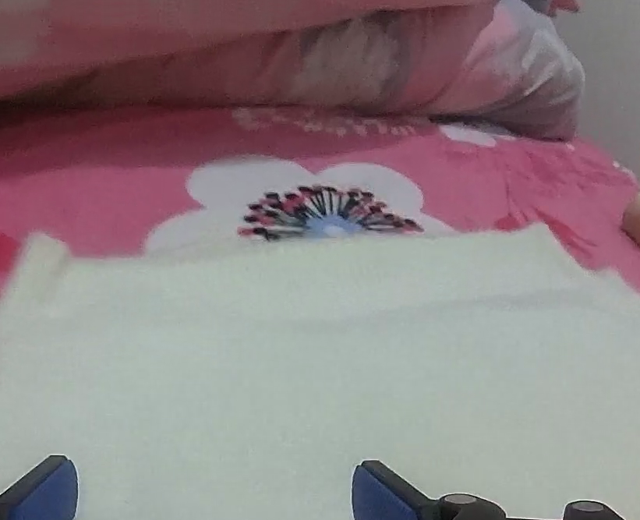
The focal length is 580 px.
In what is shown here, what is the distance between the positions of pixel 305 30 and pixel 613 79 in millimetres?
1396

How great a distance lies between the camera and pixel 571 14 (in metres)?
1.665

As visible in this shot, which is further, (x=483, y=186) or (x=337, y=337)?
(x=483, y=186)

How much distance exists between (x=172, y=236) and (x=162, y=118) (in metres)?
0.194

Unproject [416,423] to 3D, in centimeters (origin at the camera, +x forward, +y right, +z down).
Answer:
(25.0, 4.4, 7.1)

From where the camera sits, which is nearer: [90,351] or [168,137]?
[90,351]

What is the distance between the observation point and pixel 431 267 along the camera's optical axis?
1.113 feet

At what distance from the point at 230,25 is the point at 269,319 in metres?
0.283

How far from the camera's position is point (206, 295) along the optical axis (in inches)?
10.63

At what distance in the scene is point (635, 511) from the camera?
0.227 m

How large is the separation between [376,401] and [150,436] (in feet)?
0.336

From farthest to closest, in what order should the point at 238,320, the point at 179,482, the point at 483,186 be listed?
the point at 483,186 > the point at 238,320 > the point at 179,482

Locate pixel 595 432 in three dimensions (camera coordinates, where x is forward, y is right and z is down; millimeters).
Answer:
(269, 145, 82)

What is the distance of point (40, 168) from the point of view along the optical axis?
393 millimetres

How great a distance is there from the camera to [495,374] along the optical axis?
0.958ft

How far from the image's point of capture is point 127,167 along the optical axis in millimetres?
423

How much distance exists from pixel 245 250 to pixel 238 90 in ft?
0.944

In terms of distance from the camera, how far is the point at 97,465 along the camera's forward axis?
0.184 meters

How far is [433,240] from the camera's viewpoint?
1.194 feet

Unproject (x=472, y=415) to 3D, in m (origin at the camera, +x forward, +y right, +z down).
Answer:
(0.262, 0.073, 0.070)

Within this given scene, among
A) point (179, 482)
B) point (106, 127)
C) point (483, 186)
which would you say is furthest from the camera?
point (483, 186)

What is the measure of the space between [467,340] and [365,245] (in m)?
0.079

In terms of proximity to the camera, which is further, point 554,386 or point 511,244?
point 511,244
